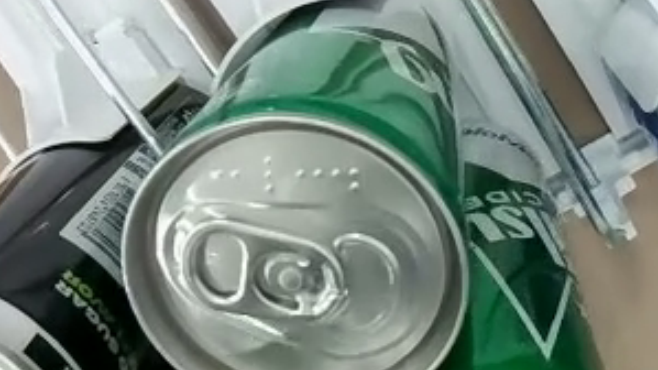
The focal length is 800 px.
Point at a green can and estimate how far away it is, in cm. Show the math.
Position in the image: (293, 236)
Opposite edges: (127, 226), (458, 200)
Size in pixels = √((458 - 127)² + (226 - 200)²) = 332 px
Actual size ≈ 4.8 cm
Distance = focal length × actual size / size in pixels = 800 × 4.8 / 332 = 11.6 cm
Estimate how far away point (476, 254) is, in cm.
15.5
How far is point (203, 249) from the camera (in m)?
0.113
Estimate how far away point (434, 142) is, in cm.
12.3
